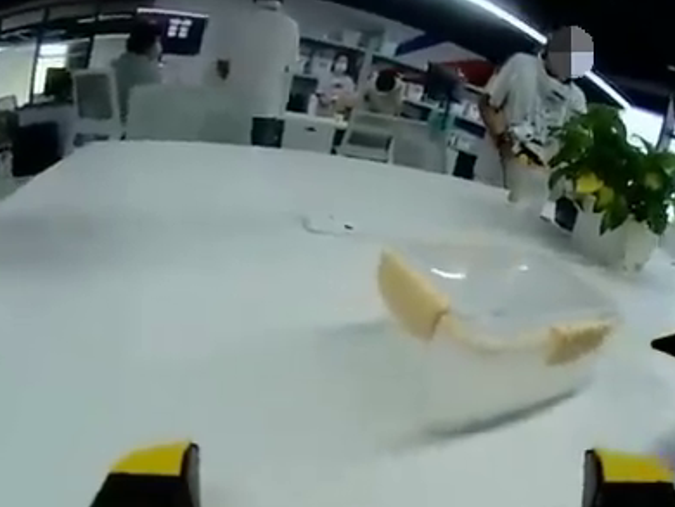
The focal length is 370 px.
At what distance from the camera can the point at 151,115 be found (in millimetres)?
1034

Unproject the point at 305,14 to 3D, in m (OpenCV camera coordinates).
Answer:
(-0.583, -3.375, 4.390)

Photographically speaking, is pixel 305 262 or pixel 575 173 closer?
pixel 305 262

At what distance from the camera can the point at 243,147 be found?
0.916 meters

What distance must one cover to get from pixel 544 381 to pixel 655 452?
124 mm

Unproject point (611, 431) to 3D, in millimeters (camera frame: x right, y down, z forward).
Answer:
(192, 127, 184)

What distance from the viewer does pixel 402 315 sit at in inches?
7.48

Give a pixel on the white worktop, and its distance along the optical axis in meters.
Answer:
[158, 303], 0.247 meters

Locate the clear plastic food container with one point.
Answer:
(495, 329)

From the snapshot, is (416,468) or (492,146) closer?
(416,468)

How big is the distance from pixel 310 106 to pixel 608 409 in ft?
16.226

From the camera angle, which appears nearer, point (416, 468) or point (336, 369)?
point (416, 468)

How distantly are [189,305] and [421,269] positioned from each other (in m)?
0.169

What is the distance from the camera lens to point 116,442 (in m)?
0.137

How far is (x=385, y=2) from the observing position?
4314 millimetres

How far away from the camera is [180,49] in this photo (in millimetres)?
2470

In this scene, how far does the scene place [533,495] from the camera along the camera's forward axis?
0.457 feet

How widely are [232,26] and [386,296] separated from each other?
97.88 inches

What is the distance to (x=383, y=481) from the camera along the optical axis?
0.147 meters
